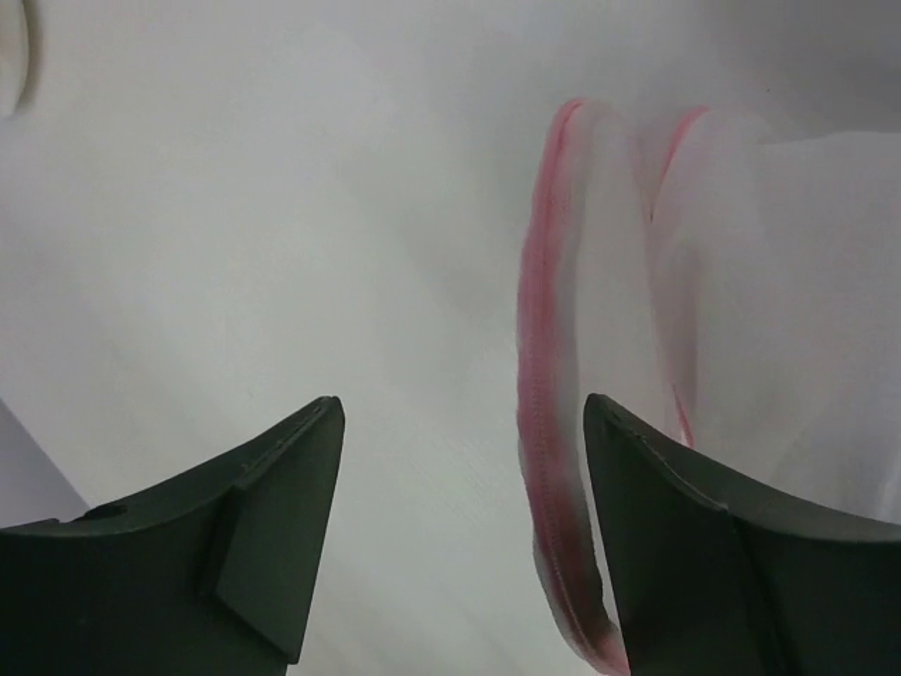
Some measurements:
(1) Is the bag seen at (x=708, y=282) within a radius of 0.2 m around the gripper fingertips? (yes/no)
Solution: Yes.
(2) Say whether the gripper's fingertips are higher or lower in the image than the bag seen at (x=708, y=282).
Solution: Lower.
